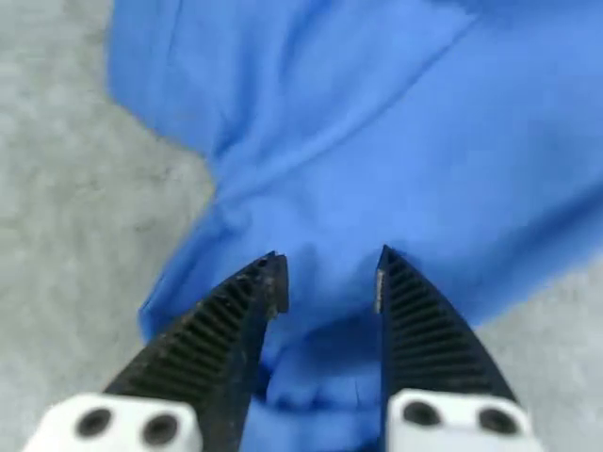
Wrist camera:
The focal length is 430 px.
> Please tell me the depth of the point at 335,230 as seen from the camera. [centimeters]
Around 14.0cm.
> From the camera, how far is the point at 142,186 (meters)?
I'd say 0.148m.
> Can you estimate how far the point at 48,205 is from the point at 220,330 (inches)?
3.6in
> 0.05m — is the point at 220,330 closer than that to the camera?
no
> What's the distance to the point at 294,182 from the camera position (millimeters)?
Roughly 135mm.
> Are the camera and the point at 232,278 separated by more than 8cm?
yes
